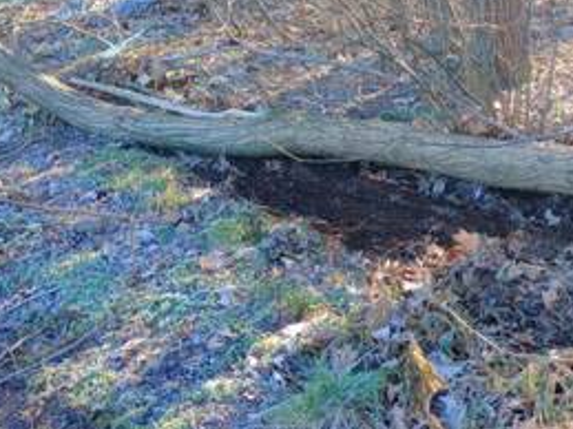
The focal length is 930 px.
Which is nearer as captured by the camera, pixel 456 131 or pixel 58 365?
pixel 58 365

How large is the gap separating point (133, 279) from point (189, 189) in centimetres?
122

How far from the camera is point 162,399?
4.69 metres

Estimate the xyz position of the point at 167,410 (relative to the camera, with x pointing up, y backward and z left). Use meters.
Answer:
(-0.95, -4.59, 0.57)

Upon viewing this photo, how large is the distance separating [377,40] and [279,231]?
5.54 feet

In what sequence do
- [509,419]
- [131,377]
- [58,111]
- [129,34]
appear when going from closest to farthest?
[509,419], [131,377], [58,111], [129,34]

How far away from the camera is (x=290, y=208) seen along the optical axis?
662 cm

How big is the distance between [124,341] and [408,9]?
11.3 feet

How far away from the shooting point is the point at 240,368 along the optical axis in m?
4.72

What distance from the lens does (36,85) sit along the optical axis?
836 centimetres

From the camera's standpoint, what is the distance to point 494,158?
6.21 meters

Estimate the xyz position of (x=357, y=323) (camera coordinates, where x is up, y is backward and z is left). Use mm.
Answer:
(-551, -4652, -359)

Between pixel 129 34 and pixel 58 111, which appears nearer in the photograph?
pixel 58 111

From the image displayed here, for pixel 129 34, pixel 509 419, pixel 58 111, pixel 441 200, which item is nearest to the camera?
pixel 509 419

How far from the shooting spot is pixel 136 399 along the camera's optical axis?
4.73m

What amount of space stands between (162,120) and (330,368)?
3.61 m

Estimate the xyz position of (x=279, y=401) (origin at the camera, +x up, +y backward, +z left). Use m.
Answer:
(-0.88, -4.41, 0.03)

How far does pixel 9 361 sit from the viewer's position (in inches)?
209

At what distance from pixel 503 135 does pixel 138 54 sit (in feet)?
13.3

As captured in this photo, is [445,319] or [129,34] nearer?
[445,319]

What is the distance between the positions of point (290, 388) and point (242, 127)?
10.3 feet

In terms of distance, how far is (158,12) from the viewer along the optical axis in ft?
34.5

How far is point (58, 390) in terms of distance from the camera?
16.3ft
